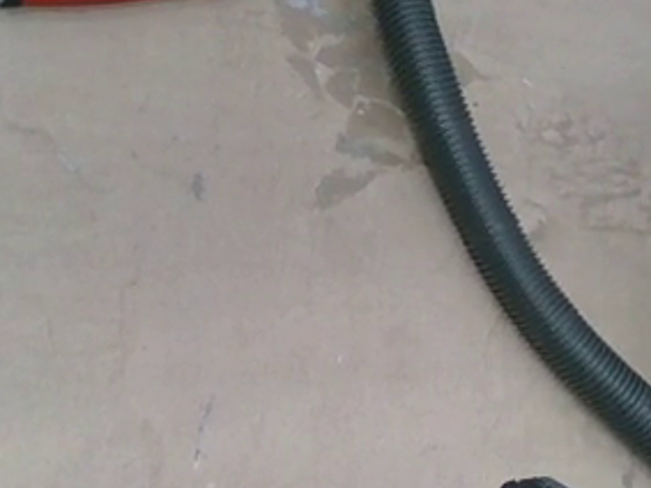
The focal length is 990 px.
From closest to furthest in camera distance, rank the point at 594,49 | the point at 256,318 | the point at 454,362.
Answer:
the point at 256,318 → the point at 454,362 → the point at 594,49

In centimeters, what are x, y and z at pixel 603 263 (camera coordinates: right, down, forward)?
(13.2, 1.0, 48.2)

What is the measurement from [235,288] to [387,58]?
0.138 meters

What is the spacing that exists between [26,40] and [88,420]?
5.99 inches

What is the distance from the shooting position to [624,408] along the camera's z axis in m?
0.436

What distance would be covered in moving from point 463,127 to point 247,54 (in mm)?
98

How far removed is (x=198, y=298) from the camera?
0.388 m

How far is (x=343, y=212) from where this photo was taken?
1.406 feet

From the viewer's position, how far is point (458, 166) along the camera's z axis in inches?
17.15

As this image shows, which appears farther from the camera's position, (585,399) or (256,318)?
(585,399)

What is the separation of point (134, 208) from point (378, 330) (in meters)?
0.113

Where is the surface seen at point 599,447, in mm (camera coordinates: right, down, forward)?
(123, 93, 448)

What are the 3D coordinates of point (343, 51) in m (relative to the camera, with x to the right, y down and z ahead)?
(0.007, -0.085, 0.455)

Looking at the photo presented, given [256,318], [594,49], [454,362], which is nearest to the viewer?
[256,318]

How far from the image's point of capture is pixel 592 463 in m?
0.443

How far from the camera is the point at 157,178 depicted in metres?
0.397

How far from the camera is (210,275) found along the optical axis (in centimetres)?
39.3

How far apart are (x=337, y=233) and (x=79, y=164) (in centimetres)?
11.1

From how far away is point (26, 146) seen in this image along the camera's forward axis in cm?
37.8

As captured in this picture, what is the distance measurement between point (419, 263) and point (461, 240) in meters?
0.025

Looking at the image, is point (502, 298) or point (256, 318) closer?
point (256, 318)

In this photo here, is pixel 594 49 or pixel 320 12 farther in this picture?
pixel 594 49

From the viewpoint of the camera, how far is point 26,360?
1.155ft
